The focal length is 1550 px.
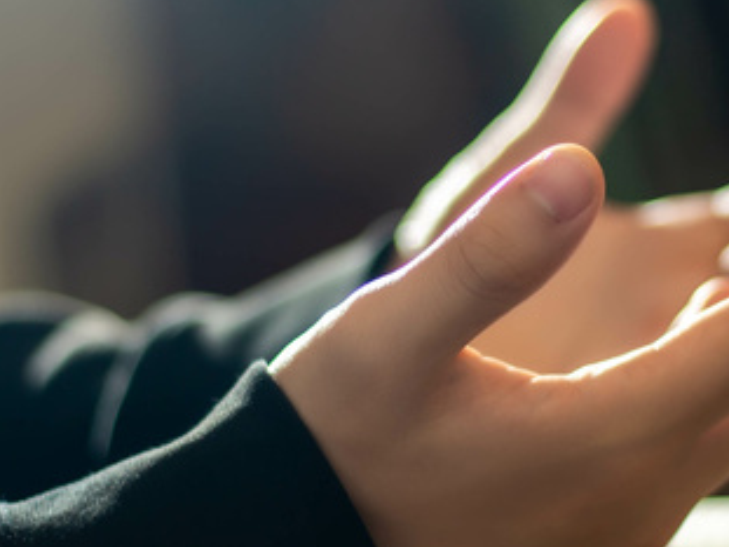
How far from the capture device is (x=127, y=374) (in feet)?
1.90

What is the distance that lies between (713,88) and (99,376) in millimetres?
897

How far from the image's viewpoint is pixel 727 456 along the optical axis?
0.45 m

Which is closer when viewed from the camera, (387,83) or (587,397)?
(587,397)

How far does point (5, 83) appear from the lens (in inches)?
71.9

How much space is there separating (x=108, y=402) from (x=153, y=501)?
194 mm

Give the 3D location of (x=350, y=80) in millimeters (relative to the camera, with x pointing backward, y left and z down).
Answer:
(-1813, 16, -224)

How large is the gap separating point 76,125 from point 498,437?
1522mm

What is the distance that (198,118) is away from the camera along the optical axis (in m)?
1.84

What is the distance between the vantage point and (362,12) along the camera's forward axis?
5.92 feet

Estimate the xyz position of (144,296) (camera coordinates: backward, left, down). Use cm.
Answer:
(-188, 26, 3)

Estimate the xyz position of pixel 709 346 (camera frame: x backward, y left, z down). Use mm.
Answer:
(-411, -93, 20)

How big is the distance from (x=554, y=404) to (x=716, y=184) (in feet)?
3.26

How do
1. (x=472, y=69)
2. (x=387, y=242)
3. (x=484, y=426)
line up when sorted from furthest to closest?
(x=472, y=69), (x=387, y=242), (x=484, y=426)

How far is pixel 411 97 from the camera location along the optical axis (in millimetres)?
1800

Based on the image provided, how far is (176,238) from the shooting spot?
187 cm

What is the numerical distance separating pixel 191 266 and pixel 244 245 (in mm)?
71

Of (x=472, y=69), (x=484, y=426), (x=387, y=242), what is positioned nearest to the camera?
(x=484, y=426)

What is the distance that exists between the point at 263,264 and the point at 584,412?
4.80ft

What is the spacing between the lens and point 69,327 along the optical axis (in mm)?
638

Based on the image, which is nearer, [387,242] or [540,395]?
[540,395]

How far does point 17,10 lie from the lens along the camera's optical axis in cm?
185

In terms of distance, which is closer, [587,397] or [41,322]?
[587,397]
